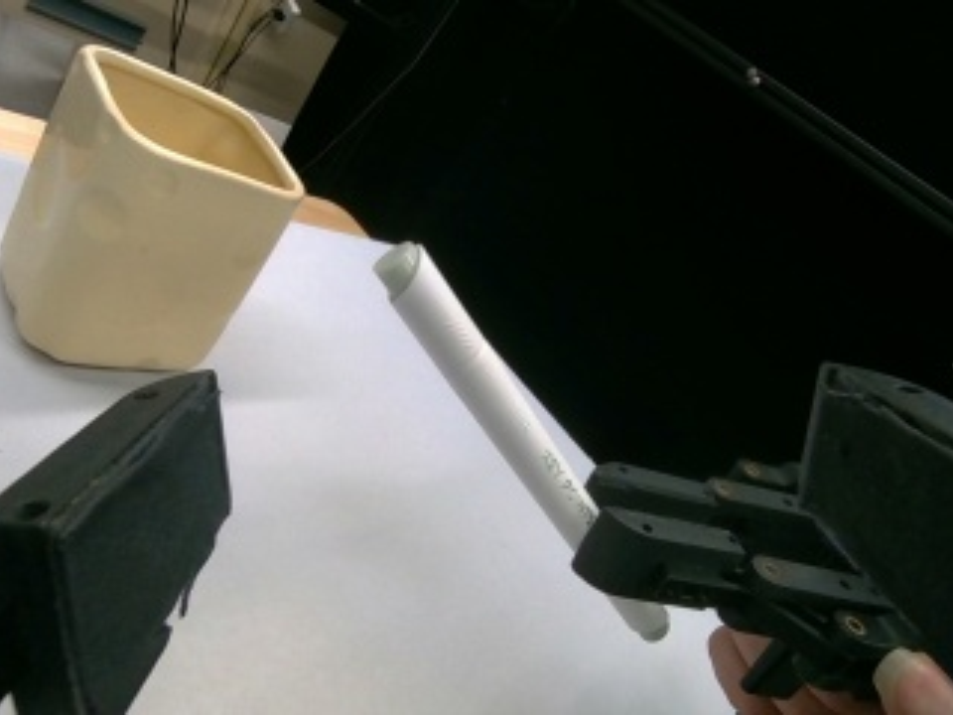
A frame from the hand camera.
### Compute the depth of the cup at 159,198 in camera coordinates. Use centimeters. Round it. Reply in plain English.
The cup at 159,198 has a depth from the camera of 23 centimeters.

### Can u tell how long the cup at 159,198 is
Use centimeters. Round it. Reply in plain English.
The span of the cup at 159,198 along its longest direction is 13 centimeters.

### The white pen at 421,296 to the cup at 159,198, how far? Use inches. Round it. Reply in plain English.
Measured point to point, the white pen at 421,296 and the cup at 159,198 are 5 inches apart.

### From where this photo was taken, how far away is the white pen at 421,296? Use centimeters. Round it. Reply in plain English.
The range from the camera to the white pen at 421,296 is 14 centimeters.

